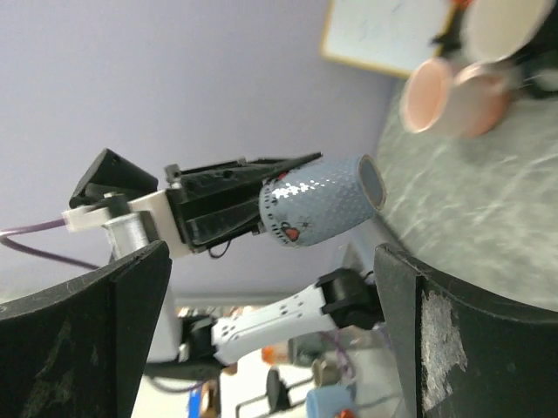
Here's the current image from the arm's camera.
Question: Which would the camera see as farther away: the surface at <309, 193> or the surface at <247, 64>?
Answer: the surface at <247, 64>

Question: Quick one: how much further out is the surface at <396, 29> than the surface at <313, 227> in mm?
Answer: approximately 255 mm

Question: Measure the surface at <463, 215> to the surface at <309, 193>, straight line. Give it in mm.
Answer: approximately 304 mm

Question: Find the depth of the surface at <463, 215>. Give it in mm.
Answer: approximately 467 mm

